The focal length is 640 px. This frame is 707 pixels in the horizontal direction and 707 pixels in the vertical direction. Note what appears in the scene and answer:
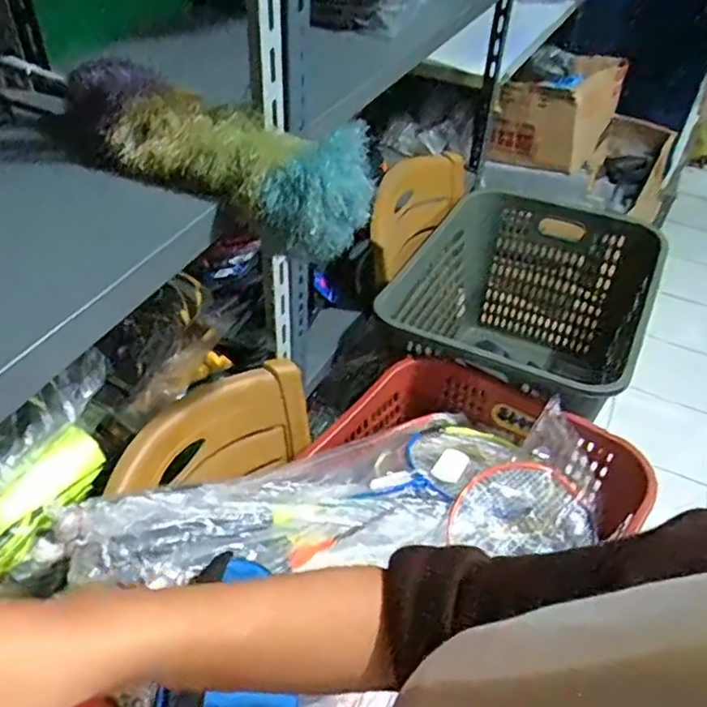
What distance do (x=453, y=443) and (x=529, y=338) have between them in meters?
0.68

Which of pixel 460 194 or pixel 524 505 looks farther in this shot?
pixel 460 194

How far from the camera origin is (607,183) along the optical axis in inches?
88.29

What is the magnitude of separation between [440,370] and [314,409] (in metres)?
0.50

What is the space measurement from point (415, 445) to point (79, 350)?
0.50 m

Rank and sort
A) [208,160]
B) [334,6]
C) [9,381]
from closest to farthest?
[208,160] → [9,381] → [334,6]

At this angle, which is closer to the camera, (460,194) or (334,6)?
(334,6)

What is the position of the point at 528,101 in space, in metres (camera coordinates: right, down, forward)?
(0.477, -0.688, 1.746)

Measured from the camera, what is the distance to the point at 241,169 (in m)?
0.60

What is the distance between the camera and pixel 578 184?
2.00m

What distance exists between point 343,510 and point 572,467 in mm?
423

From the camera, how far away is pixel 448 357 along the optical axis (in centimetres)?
107.2

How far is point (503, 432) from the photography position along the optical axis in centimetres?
107.2

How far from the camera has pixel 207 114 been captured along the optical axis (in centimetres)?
63.8

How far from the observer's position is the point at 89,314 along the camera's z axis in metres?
0.72

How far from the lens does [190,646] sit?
296mm

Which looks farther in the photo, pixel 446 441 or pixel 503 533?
pixel 446 441

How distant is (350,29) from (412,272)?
56.3 cm

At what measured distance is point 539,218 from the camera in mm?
1538

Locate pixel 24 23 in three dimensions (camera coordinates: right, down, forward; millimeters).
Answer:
(-422, -423, 820)

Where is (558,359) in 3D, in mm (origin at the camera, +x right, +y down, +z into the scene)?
(527, 16, 1644)

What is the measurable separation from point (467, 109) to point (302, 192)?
1.40 meters

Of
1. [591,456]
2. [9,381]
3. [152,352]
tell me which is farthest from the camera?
[591,456]
